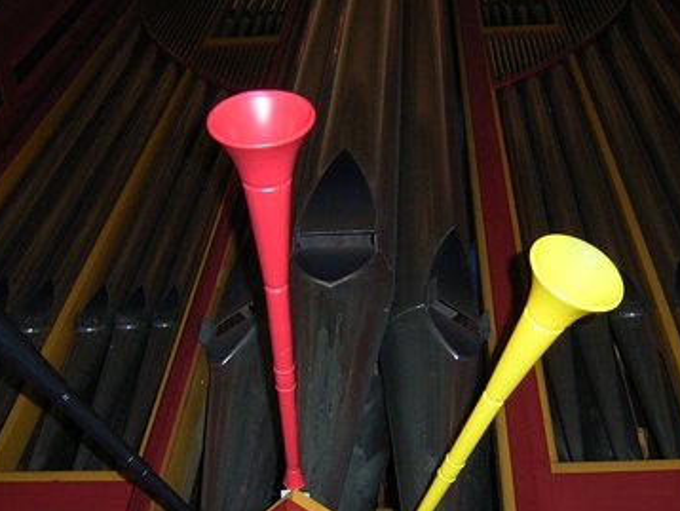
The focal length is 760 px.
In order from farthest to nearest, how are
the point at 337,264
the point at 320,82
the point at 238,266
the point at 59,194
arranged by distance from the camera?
the point at 59,194
the point at 320,82
the point at 238,266
the point at 337,264

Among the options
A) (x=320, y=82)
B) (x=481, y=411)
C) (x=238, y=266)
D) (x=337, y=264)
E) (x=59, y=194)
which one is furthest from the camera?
(x=59, y=194)

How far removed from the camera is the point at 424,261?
2248mm

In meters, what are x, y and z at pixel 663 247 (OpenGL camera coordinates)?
(1.26, 0.03, -2.93)

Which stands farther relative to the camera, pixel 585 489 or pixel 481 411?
pixel 585 489

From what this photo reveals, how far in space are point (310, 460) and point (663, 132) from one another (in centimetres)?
275

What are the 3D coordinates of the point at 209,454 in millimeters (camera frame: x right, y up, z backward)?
(-335, -516, -1981)

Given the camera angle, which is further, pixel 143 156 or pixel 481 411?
pixel 143 156

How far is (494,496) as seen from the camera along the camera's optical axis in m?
2.29

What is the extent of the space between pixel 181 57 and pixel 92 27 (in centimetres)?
61

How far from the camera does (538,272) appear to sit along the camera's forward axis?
1.08 m

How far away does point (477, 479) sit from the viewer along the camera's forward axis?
7.30 ft

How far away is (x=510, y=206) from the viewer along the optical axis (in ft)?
9.76

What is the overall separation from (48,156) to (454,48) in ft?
7.03

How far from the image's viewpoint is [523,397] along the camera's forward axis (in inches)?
90.8

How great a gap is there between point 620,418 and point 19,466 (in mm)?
2007

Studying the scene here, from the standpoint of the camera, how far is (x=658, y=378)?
253 centimetres

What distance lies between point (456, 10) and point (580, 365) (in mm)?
2318

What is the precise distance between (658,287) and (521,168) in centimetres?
107

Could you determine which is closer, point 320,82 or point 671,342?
point 671,342

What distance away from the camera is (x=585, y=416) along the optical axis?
2545 millimetres

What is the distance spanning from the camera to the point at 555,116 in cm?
403

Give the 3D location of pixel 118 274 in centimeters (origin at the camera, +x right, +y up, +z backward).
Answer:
(-89, -8, -311)
